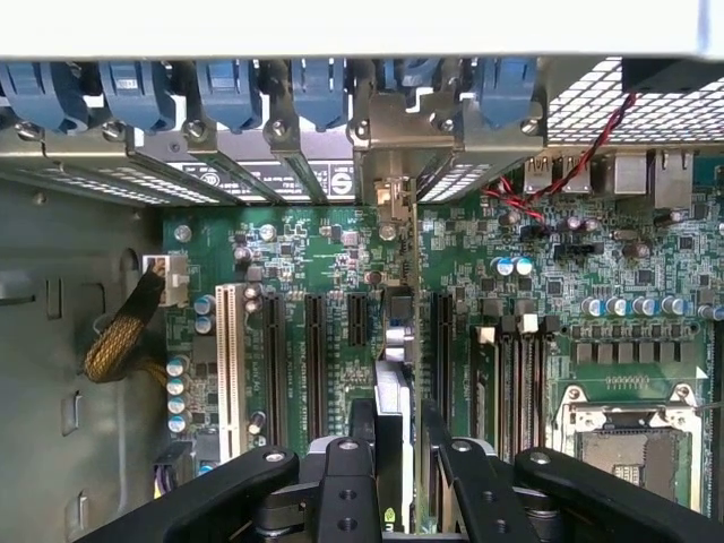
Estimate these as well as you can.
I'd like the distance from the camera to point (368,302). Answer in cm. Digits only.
22
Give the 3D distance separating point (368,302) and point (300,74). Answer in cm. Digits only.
14
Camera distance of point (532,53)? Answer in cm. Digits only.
7
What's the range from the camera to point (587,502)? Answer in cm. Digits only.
9
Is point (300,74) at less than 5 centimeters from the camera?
no
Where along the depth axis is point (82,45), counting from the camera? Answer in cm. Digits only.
7
